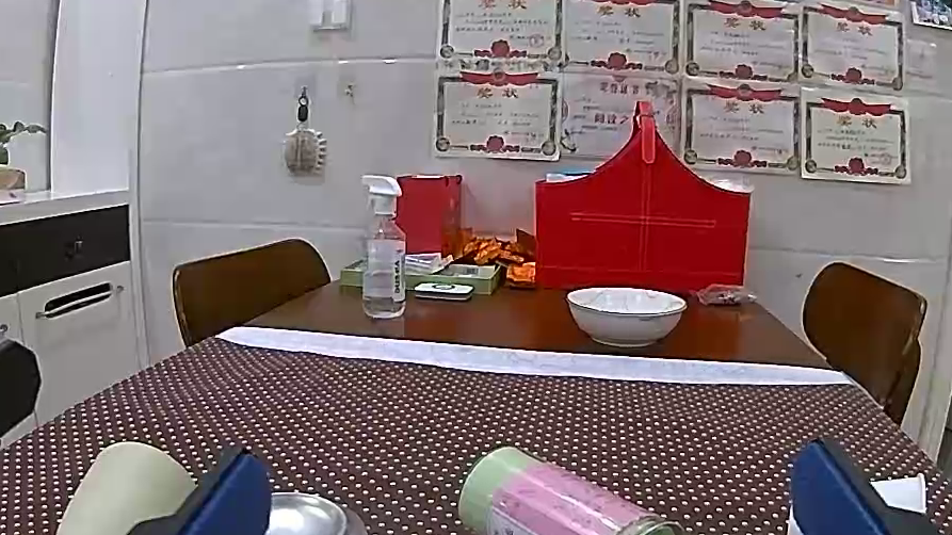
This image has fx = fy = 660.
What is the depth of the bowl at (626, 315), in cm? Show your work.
True span ≈ 15.1 cm
Edges: (571, 315), (679, 321)
Span in the image = √((679 − 571)² + (321 − 315)²) = 108 px
Depth = focal length × true span / span in the image = 660 × 15.1 / 108 = 92.3 cm
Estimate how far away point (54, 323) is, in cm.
124.8
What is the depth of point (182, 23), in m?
1.48
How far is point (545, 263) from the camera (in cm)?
130.6
